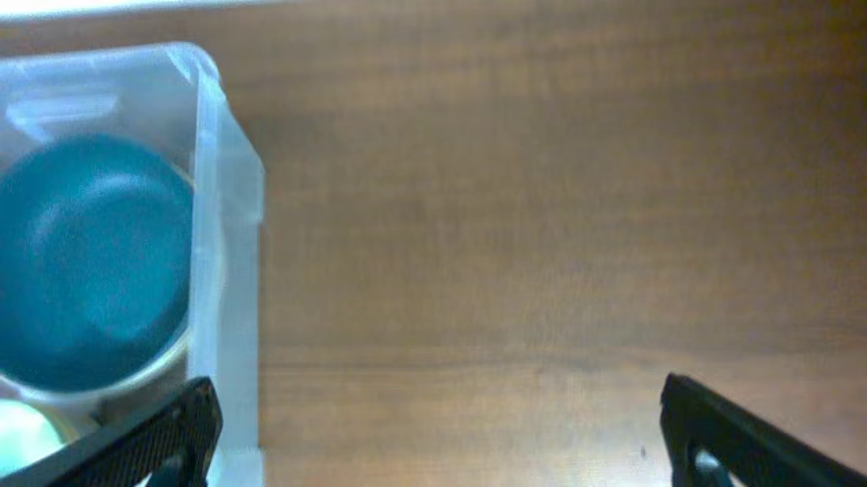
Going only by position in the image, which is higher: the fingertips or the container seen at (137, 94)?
The container seen at (137, 94)
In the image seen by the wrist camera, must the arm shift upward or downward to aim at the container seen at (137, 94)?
Up
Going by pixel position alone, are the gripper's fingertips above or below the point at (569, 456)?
Above
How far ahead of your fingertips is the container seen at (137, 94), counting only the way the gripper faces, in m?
0.280 meters
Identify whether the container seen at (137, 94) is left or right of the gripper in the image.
Left
